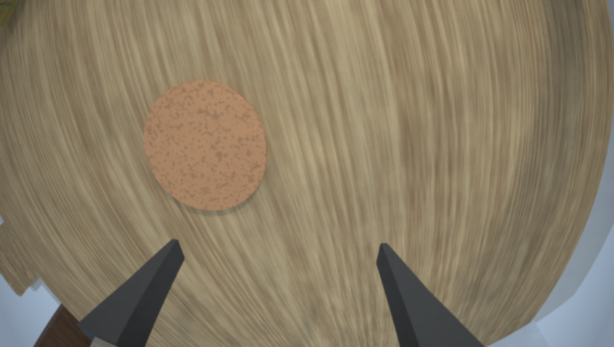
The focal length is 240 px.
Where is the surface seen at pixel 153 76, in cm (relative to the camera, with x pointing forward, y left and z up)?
(12.6, 9.8, 6.2)

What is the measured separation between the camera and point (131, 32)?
0.367ft

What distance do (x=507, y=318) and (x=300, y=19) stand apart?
519mm

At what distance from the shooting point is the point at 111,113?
0.440ft

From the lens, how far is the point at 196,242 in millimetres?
180

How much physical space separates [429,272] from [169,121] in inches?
9.76

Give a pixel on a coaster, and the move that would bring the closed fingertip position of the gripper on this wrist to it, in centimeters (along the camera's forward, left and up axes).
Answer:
(205,145), offset (2.2, 4.6, 5.9)

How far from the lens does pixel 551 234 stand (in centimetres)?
19.1

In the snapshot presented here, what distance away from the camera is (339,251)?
7.17 inches

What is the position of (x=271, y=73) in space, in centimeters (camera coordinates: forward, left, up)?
(12.8, 2.0, 5.6)

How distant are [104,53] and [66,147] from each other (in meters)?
0.100

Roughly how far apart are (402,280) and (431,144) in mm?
94

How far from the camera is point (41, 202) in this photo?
17.0 centimetres

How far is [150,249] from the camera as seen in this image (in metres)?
0.186

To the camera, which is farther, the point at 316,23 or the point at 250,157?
the point at 250,157

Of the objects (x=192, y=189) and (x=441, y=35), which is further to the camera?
(x=192, y=189)

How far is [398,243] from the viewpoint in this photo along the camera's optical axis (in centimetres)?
18.0
